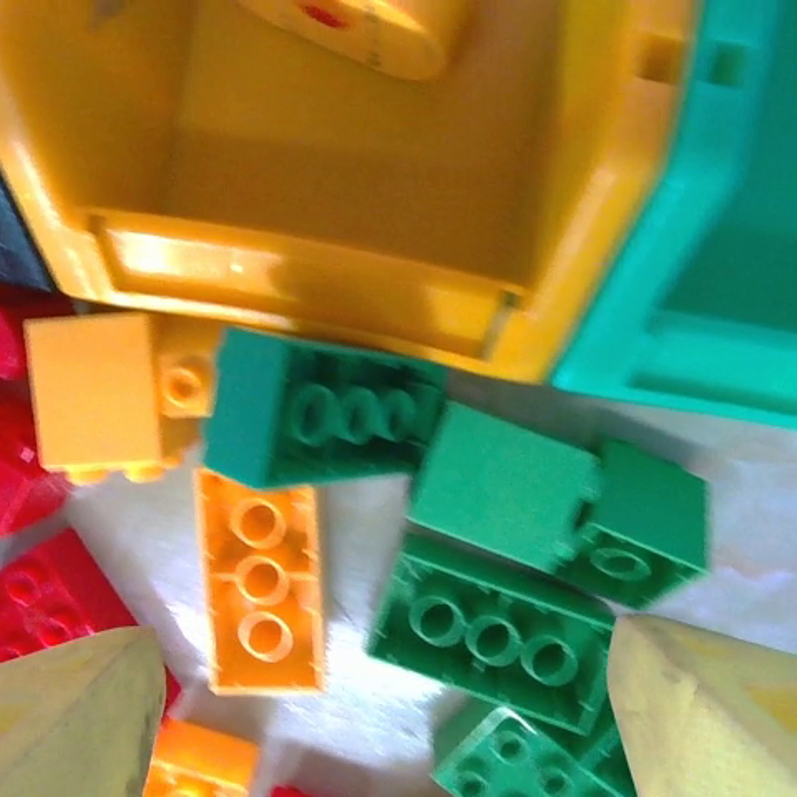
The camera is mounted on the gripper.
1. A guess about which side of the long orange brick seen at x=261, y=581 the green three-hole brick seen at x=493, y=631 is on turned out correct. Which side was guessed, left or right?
right
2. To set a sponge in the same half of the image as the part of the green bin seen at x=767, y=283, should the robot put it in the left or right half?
right
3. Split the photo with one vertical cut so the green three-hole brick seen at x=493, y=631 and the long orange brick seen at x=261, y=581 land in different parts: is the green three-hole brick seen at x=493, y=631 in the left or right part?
right
